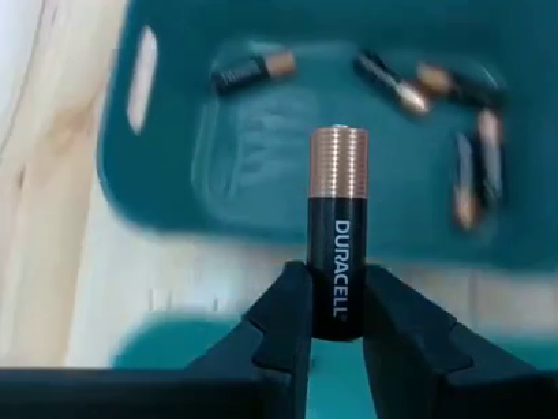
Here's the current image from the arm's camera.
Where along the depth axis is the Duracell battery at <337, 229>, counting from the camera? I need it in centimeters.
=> 9.6 cm
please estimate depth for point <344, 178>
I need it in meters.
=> 0.098 m
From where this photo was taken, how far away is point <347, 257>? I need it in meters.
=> 0.096 m
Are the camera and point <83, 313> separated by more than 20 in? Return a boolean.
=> False
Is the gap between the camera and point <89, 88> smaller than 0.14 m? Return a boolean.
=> False
